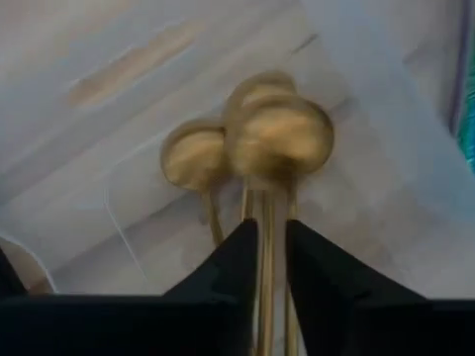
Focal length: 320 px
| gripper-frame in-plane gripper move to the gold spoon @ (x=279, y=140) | right: 0.004 m; up: 0.025 m |
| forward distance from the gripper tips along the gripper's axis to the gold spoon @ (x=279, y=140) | 0.038 m |
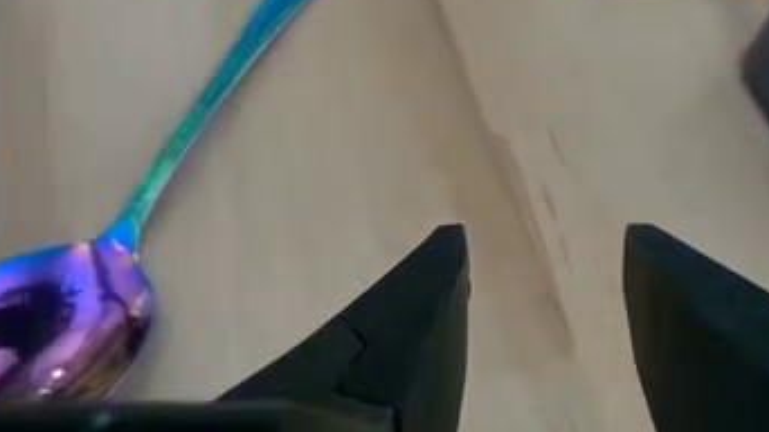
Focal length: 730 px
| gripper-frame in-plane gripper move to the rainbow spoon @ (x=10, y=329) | left: 0.114 m; down: 0.040 m |
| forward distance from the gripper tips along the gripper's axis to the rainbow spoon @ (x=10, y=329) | 0.034 m |
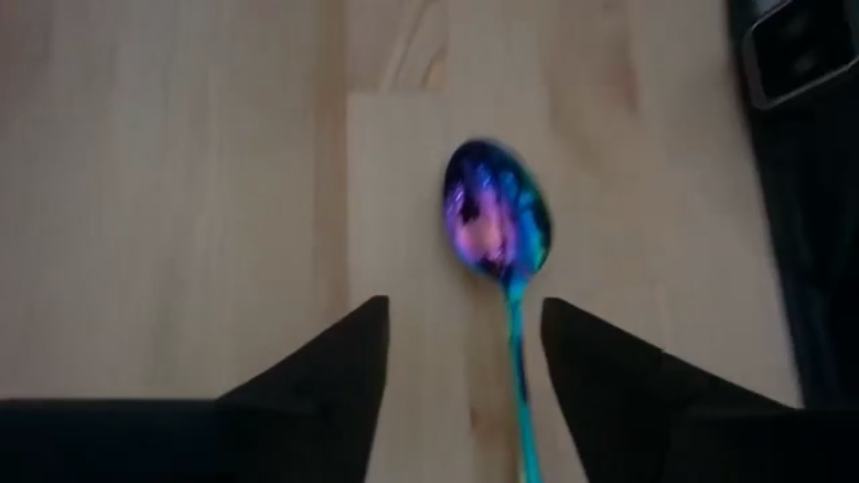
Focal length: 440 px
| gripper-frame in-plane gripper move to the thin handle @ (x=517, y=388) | right: 0.024 m; down: 0.060 m |
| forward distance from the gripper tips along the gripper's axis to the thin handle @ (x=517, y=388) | 0.050 m |
